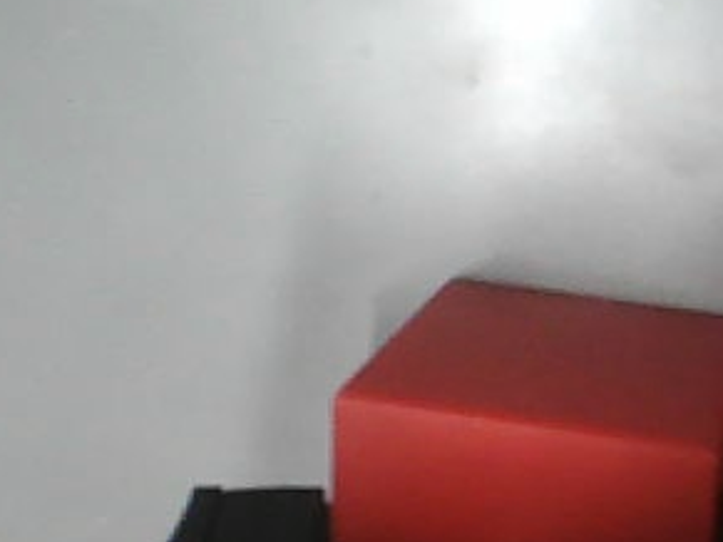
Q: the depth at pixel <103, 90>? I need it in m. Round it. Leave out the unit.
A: 0.15
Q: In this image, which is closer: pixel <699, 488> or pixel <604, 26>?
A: pixel <699, 488>
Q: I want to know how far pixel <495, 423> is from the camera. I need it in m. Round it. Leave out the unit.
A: 0.11
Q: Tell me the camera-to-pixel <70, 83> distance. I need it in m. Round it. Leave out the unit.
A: 0.15
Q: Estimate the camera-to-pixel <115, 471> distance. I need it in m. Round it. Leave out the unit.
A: 0.17
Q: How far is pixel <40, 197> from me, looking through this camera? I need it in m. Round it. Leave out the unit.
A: 0.16
